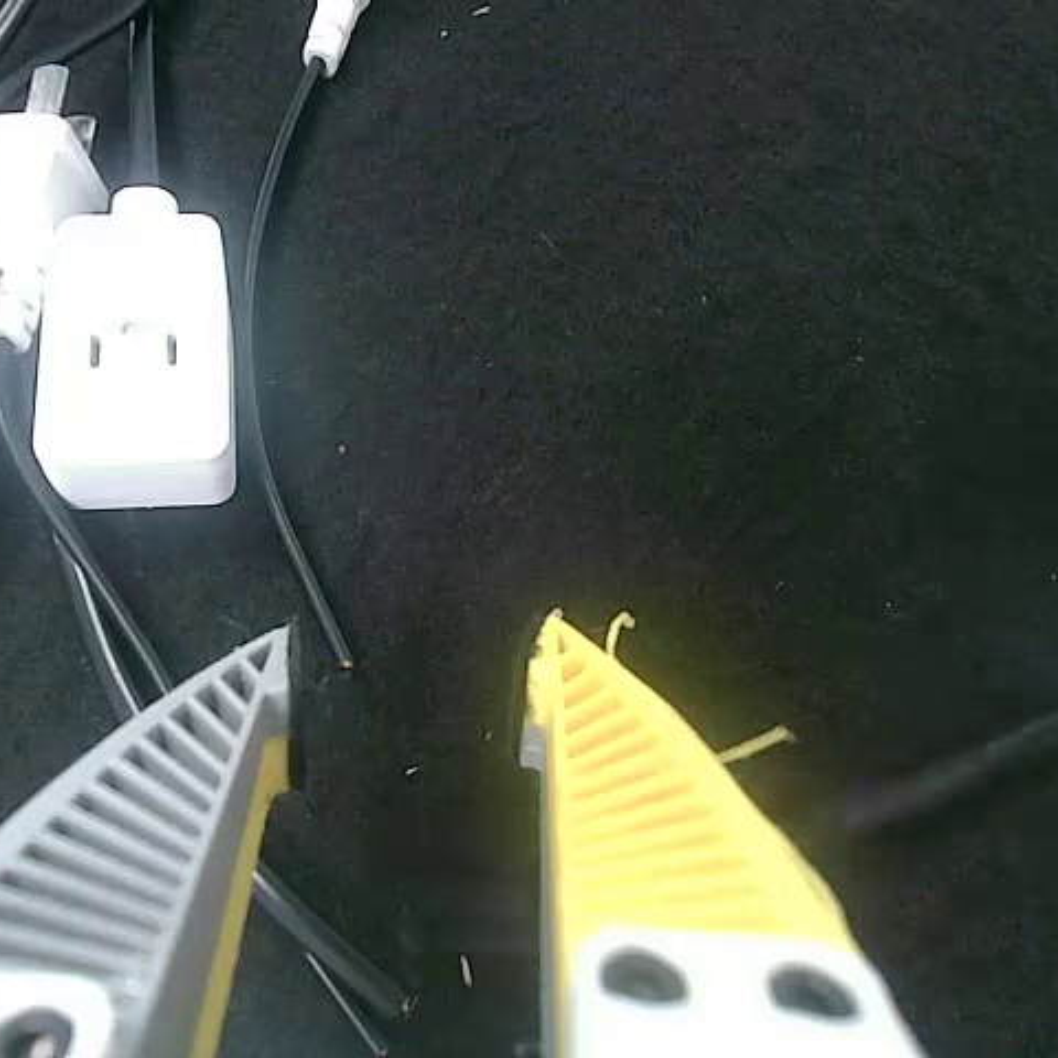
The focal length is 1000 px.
Please estimate the real-world length of the outlet socket, taking its longest visible dimension.
a: 10.5 cm
b: 5.8 cm
Answer: b
Tell me if the outlet socket would slide into a 6 cm opening without touching the sides.
a: No
b: Yes
Answer: b
From this vantage point, how far off is the outlet socket?
a: 16.3 cm
b: 8.2 cm
c: 11.5 cm
Answer: a
